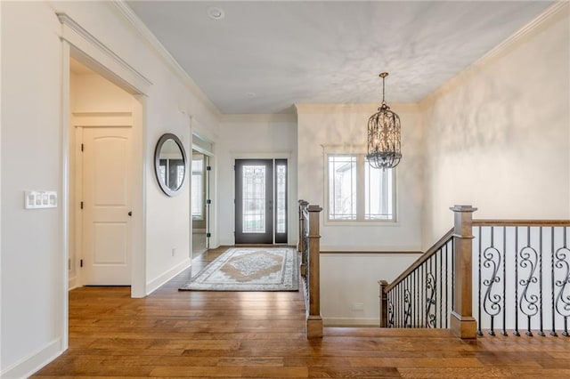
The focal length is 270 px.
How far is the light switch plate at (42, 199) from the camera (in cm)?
185.9
